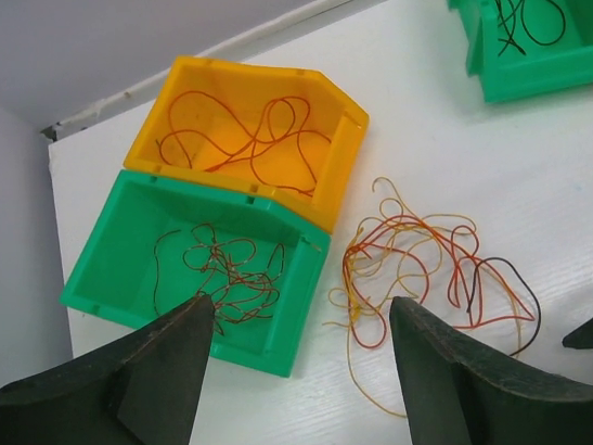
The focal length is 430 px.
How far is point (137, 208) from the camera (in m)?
0.36
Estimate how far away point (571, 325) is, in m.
0.32
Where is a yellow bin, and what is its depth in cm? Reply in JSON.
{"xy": [274, 132], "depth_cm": 42.5}
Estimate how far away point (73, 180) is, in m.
0.46
